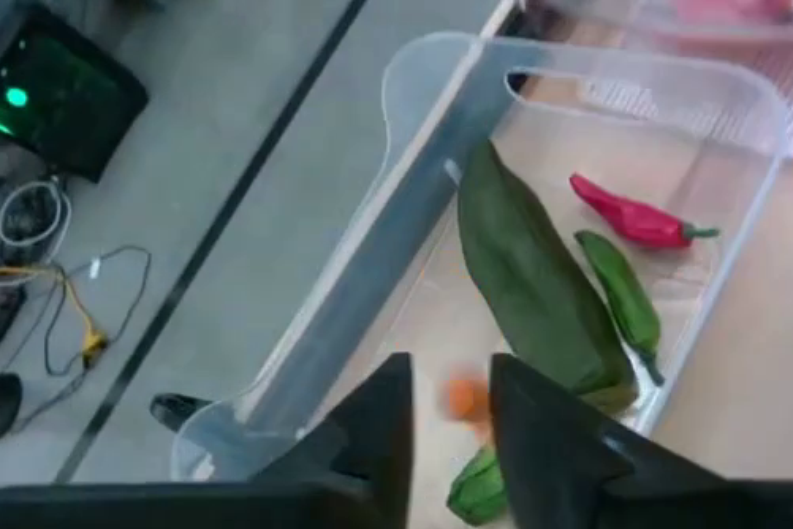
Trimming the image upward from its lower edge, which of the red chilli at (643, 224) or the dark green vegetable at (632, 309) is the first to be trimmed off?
The dark green vegetable.

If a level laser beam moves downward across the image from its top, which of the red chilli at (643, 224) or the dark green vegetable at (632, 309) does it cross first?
The red chilli.

